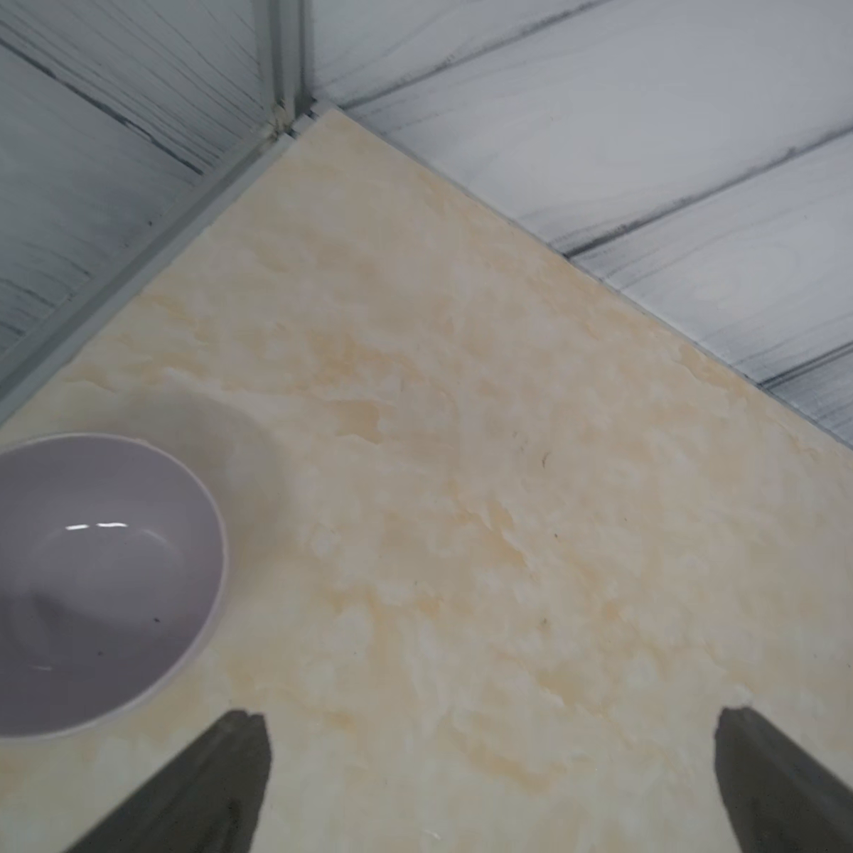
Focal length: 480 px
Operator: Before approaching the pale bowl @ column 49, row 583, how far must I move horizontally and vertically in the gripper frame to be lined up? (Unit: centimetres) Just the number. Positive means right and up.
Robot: [-20.0, -7.6]
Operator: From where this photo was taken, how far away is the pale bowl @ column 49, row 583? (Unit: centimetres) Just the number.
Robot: 22.9
